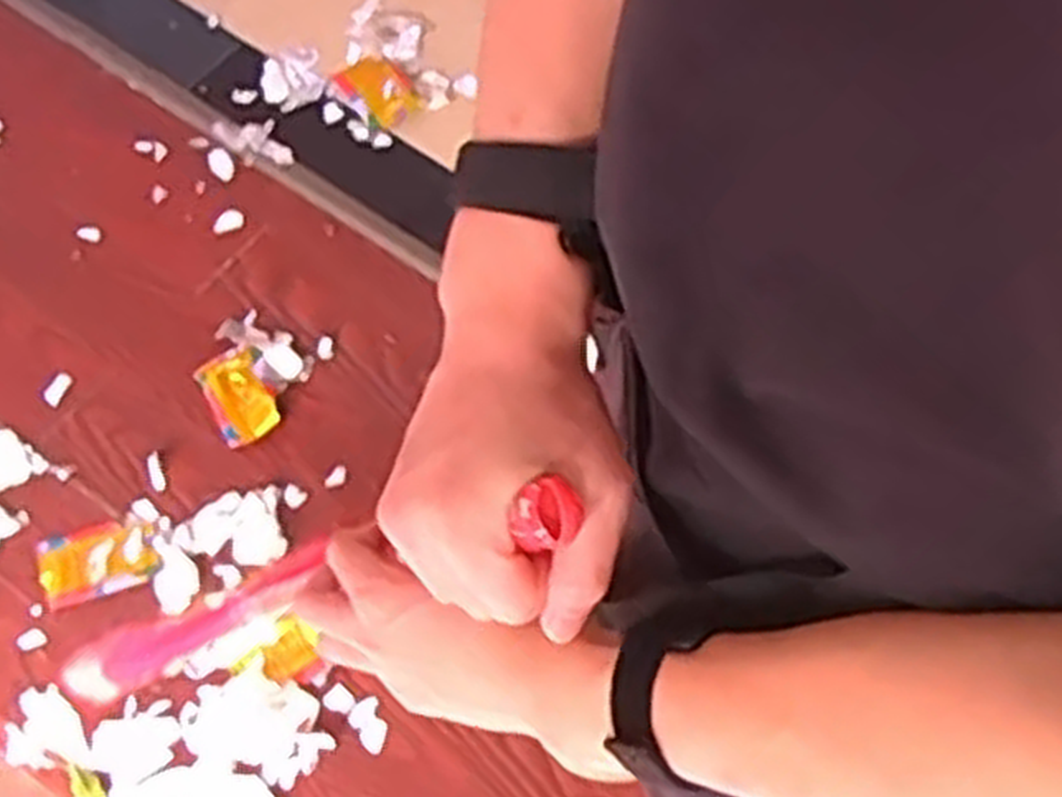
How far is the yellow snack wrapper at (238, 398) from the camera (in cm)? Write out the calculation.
Opposite edges: (219, 354), (260, 440)
Physical span ~ 12.2 cm
Span in pixels = sqrt((260 - 219)**2 + (440 - 354)**2) = 95 px
Focal length ~ 1180 px
Distance from the camera = focal length * physical span / span in pixels = 1180 * 12.2 / 95 = 151.5 cm
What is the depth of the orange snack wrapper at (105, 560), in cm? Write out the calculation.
Opposite edges: (37, 579), (152, 544)
Physical span ~ 14.6 cm
Span in pixels = sqrt((152 - 37)**2 + (579 - 544)**2) = 120 px
Distance from the camera = focal length * physical span / span in pixels = 1180 * 14.6 / 120 = 143.6 cm
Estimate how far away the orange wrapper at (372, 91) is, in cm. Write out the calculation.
Opposite edges: (348, 65), (404, 121)
Physical span ~ 11.8 cm
Span in pixels = sqrt((404 - 348)**2 + (121 - 65)**2) = 79 px
Distance from the camera = focal length * physical span / span in pixels = 1180 * 11.8 / 79 = 176.3 cm
